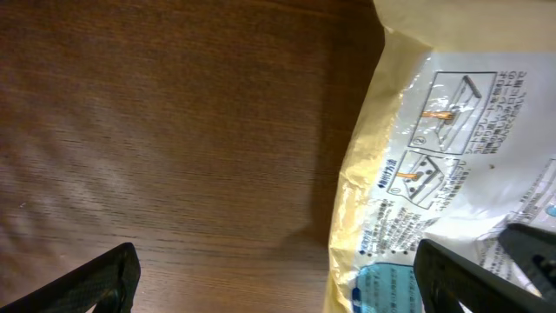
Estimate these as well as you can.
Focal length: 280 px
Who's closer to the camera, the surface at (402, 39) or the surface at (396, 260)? surface at (402, 39)
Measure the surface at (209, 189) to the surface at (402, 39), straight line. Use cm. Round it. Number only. 13
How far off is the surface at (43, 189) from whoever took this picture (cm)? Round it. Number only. 18
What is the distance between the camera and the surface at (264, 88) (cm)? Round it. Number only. 14
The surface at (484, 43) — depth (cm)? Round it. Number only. 11
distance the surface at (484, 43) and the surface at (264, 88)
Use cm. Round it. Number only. 10
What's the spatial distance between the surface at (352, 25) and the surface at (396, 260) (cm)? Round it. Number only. 12
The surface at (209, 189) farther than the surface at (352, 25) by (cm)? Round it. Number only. 4
